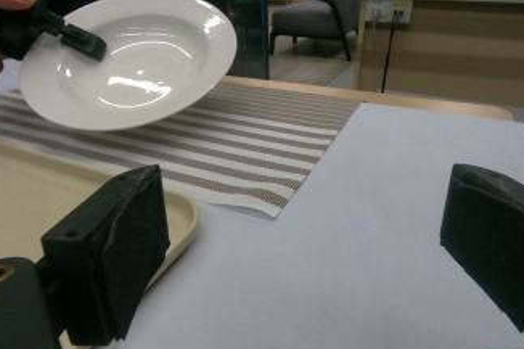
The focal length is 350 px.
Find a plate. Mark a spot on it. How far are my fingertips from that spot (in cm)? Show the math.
Where the fingertips would meet: at (306, 211), depth ≈ 11.2 cm
Plate: at (127, 58), depth ≈ 39.4 cm
Forward = object depth - fingertip depth = 39.4 - 11.2 = 28.2 cm
Right of the fingertips ≈ -18.0 cm
Down from the fingertips ≈ -15.7 cm
Total distance = sqrt(forward^2 + right^2 + down^2) = sqrt(28.2^2 + (-18.0)^2 + (-15.7)^2) = 37.0 cm
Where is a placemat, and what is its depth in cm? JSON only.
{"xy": [261, 143], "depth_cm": 32.9}
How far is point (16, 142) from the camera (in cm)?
34.1
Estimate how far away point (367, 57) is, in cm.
146.6
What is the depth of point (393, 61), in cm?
144.0
